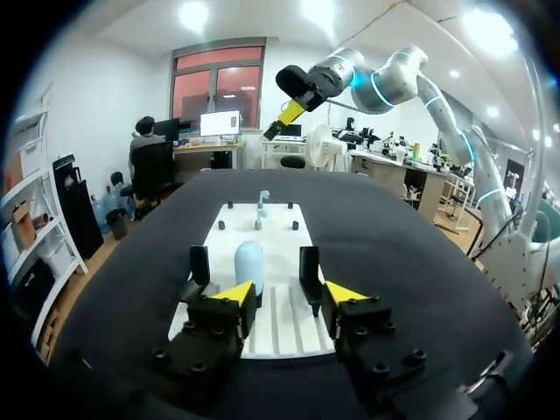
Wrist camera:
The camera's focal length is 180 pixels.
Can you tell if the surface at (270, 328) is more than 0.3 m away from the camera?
No.
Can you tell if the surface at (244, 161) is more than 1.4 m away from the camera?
Yes.
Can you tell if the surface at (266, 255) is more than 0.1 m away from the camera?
Yes.
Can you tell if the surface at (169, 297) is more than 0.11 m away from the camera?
Yes.
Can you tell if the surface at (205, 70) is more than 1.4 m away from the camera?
Yes.
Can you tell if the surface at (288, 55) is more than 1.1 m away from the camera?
Yes.
